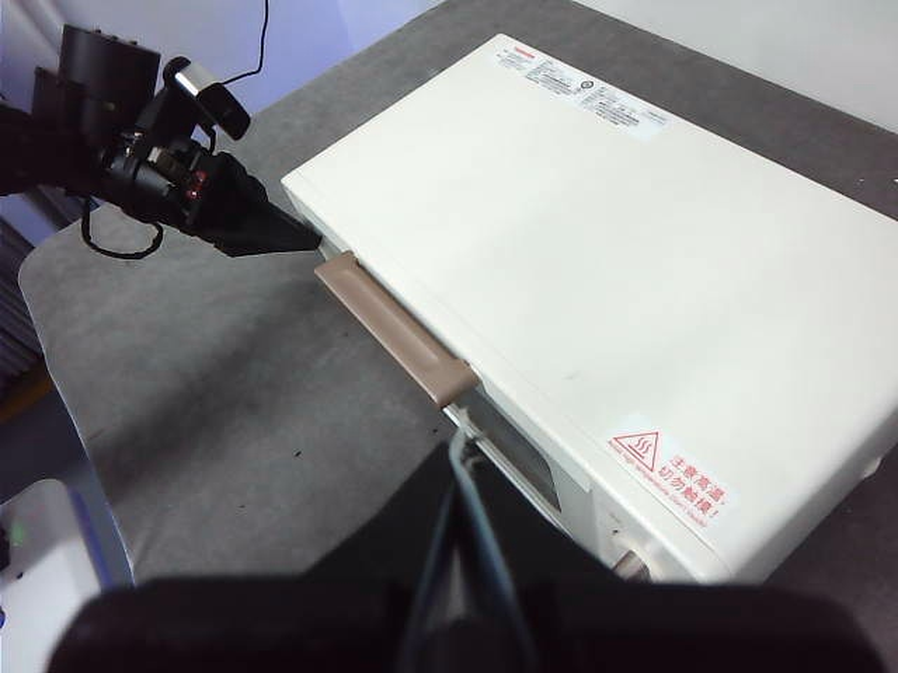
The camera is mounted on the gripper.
Prompt: How wide must the gripper open to fit around the beige handle at <444, 375>, in millimeters? Roughly is fine. Answer in JSON.
Response: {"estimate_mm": 22}

Prompt: i need the depth for the red warning label at <640, 445>
(in millimeters) Roughly is fine. Answer in JSON.
Response: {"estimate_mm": 270}

